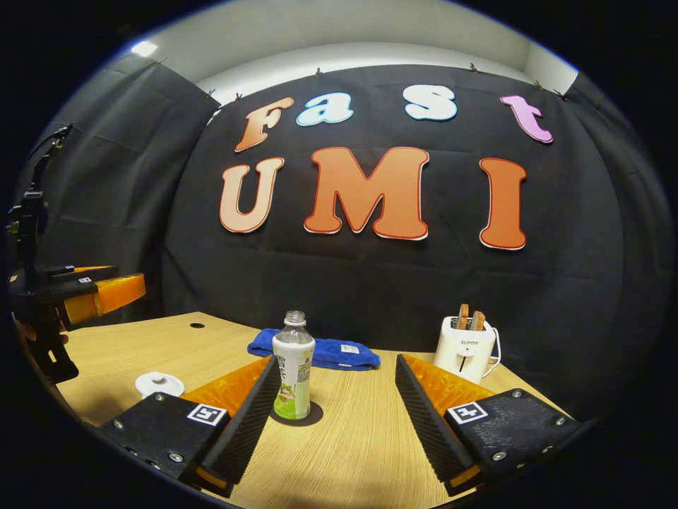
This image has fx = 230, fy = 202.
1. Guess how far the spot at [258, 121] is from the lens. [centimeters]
The spot at [258, 121] lies at roughly 83.9 cm from the camera.
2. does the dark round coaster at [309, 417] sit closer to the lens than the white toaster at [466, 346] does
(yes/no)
yes
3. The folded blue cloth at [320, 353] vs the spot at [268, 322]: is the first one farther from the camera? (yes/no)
no
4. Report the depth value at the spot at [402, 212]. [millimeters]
From where the picture was taken, the spot at [402, 212] is about 578 mm away.
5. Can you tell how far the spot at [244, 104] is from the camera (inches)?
Along the camera's viewing axis, the spot at [244, 104] is 36.5 in out.
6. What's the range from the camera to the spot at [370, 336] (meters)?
The range from the camera to the spot at [370, 336] is 0.610 m.
